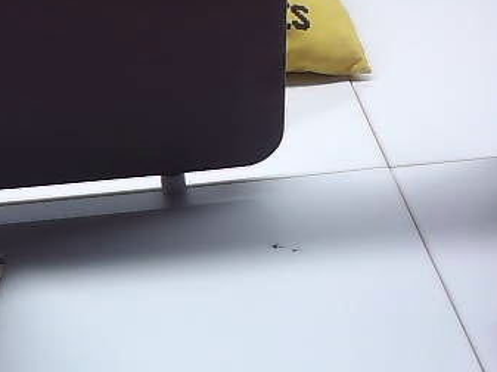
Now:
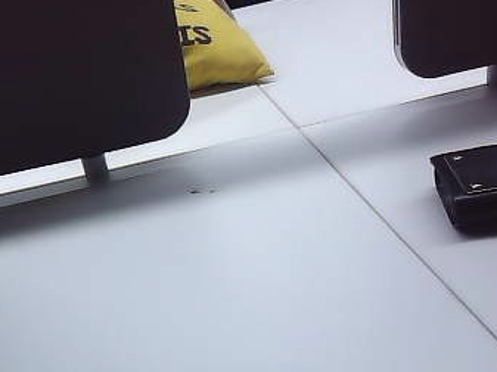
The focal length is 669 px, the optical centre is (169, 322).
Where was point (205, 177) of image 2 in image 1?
[289, 226]
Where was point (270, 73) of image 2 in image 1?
[367, 70]
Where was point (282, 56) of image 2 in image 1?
[381, 39]
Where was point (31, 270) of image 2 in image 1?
[107, 325]
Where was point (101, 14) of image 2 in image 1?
[207, 42]
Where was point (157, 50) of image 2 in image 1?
[259, 84]
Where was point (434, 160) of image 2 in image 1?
out of view
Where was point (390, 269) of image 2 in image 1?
out of view
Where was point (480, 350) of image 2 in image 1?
out of view
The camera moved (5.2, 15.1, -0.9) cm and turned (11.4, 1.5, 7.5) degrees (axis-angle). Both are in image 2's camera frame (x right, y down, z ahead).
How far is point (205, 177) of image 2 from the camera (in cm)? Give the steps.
Match in image 1: (289, 226)
Lens distortion: small
With the camera's turn undone = (289, 226) rotated by (-11.4, -1.5, -7.5) degrees = (265, 346)
Disparity in y = 346 - 177 = 169 px
Pixels from centre = 346 - 322 = 24 px
Depth = (focal length * move down - pixels from centre * move ahead) / disparity = (669 * 15.1 - 24 * (-0.9)) / 169 = (10101.9 - (-21.6)) / 169 = 10123.5 / 169 = 59.9 cm
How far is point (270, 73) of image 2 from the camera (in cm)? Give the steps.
Match in image 1: (367, 70)
Lens distortion: small
With the camera's turn undone = (367, 70) rotated by (-11.4, -1.5, -7.5) degrees = (314, 193)
Disparity in y = 193 - 73 = 120 px
Pixels from centre = 193 - 322 = -129 px
Depth = (focal length * move down - pixels from centre * move ahead) / disparity = (669 * 15.1 - (-129) * (-0.9)) / 120 = (10101.9 - 116.1) / 120 = 9985.8 / 120 = 83.2 cm
